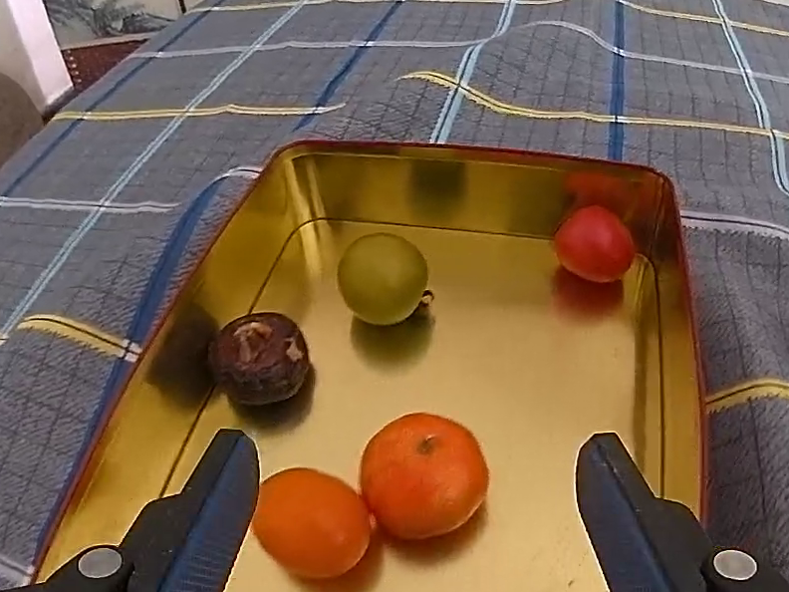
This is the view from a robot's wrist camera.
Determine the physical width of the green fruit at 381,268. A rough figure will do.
From the image, the width of the green fruit at 381,268 is estimated at 4 cm.
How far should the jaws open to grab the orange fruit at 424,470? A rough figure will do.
The width across the orange fruit at 424,470 works out to 4 cm.
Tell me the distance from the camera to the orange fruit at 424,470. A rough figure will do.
The distance from the camera to the orange fruit at 424,470 is 17 cm.
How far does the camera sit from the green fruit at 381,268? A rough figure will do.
Measured from the camera, the green fruit at 381,268 is 24 cm away.
